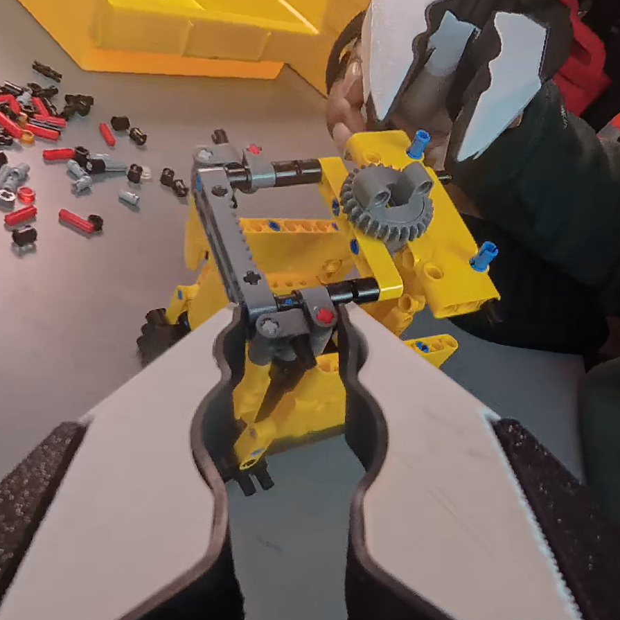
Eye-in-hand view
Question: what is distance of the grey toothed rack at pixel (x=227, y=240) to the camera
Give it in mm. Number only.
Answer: 159

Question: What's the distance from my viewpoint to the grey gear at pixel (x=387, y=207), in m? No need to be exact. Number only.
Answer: 0.18

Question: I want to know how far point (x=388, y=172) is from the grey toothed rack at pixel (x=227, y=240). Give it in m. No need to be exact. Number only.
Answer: 0.06

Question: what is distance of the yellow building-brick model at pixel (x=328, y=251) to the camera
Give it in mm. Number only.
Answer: 204

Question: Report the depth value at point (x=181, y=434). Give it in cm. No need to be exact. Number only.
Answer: 9

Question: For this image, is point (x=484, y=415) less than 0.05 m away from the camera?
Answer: No

